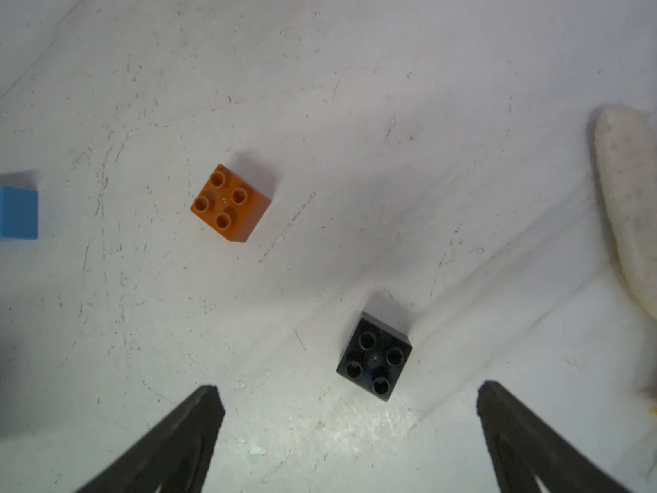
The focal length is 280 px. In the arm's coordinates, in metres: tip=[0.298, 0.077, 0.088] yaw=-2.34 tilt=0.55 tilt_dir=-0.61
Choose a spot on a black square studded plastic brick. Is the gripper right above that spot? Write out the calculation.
Black square studded plastic brick: pixel (373, 360)
Spot straight below the gripper: (357, 349)
Offset right in the picture ≈ 0.009 m
Offset up in the picture ≈ -0.005 m
Picture right, in the arm's axes = (cos(yaw), sin(yaw)) = (cos(-2.34), sin(-2.34)) = (-0.696, -0.718)
Picture up, in the arm's axes = (-sin(yaw), cos(yaw)) = (0.718, -0.696)
Move = offset right × picture right + offset up × picture up = 0.009 × (-0.696, -0.718) + (-0.005) × (0.718, -0.696) = (-0.010, -0.003) m
New position = tip + move = (0.298, 0.077) + (-0.010, -0.003) = (0.288, 0.074) m
Distance to move = √((-0.010)² + (-0.003)²) = 0.010 m
Lined up (within 0.02 m)? 0.010 < 0.02, so yes
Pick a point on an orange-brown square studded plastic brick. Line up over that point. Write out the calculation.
Orange-brown square studded plastic brick: pixel (231, 206)
Spot straight below the gripper: (357, 349)
Offset right in the picture ≈ -0.073 m
Offset up in the picture ≈ 0.074 m
Picture right, in the arm's axes = (cos(yaw), sin(yaw)) = (cos(-2.34), sin(-2.34)) = (-0.696, -0.718)
Picture up, in the arm's axes = (-sin(yaw), cos(yaw)) = (0.718, -0.696)
Move = offset right × picture right + offset up × picture up = -0.073 × (-0.696, -0.718) + 0.074 × (0.718, -0.696) = (0.104, 0.001) m
New position = tip + move = (0.298, 0.077) + (0.104, 0.001) = (0.402, 0.078) m
Distance to move = √(0.104² + 0.001²) = 0.104 m
Lined up to begin with (within 0.02 m)? 0.104 ≥ 0.02, so no
